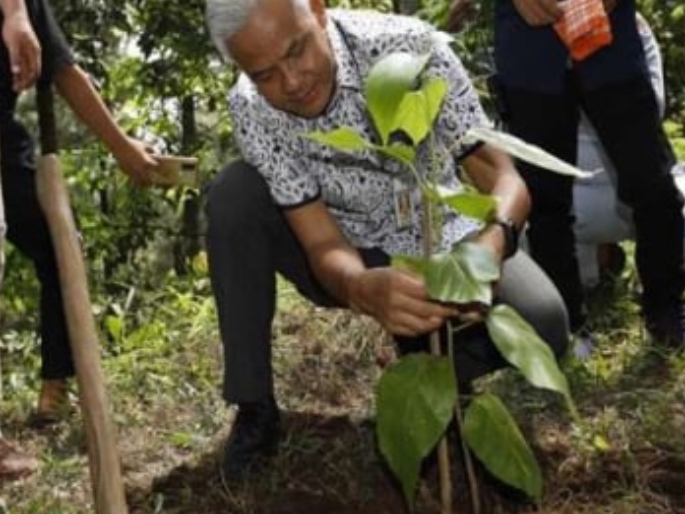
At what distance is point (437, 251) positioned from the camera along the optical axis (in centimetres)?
240

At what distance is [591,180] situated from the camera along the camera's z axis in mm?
3763

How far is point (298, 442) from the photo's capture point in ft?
9.24

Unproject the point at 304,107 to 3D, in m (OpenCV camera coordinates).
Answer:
(-0.07, -0.29, 2.48)

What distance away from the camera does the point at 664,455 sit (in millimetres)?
2573

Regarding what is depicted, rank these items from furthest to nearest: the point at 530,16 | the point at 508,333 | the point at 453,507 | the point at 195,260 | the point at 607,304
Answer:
the point at 195,260
the point at 607,304
the point at 530,16
the point at 453,507
the point at 508,333

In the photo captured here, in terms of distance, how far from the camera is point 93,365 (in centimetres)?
230

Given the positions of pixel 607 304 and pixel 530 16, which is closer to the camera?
pixel 530 16

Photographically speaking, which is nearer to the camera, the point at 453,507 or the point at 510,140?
the point at 510,140

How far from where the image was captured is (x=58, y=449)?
10.2 ft

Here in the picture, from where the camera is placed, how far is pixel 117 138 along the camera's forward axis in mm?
3151

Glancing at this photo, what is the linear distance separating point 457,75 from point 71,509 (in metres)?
1.19

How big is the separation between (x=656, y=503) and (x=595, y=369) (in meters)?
0.90

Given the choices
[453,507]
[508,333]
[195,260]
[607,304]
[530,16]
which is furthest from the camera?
[195,260]

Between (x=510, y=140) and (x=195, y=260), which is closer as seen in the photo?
(x=510, y=140)

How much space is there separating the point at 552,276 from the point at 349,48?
1.02m

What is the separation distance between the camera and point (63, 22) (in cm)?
557

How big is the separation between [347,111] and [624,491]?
0.90m

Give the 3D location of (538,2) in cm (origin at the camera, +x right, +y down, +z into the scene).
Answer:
(47, -61, 312)

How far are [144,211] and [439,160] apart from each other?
282cm

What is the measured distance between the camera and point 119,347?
12.8 ft

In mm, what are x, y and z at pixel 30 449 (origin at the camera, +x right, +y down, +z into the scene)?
(-771, 477, 3154)

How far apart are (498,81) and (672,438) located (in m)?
1.05
